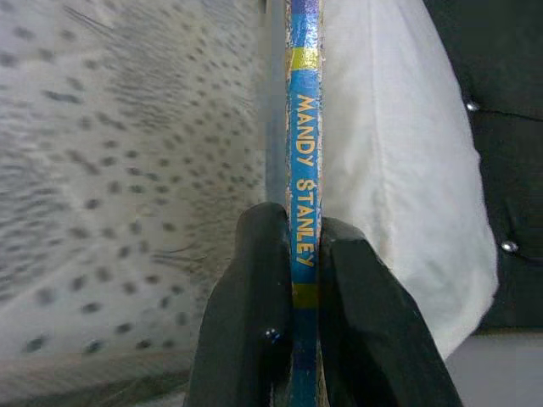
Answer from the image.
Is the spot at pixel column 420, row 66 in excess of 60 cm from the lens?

No.

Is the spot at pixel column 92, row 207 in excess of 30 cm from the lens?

No.

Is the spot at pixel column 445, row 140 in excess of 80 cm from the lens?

No.

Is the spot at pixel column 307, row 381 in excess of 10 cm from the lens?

No.

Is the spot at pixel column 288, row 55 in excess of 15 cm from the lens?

No.

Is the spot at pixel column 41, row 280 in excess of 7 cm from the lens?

Yes.

